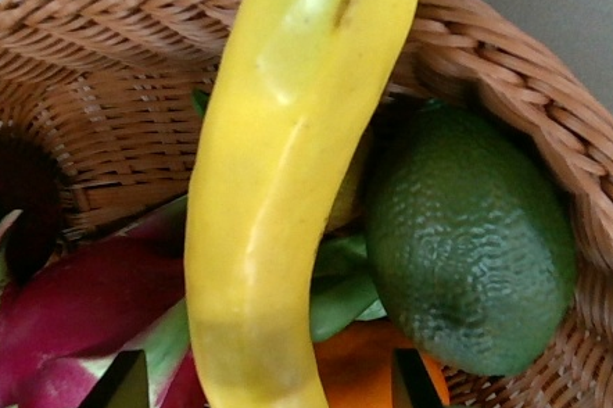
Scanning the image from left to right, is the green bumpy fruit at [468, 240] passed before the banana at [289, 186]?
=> No.
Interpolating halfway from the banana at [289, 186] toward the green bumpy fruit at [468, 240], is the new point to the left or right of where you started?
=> Right.
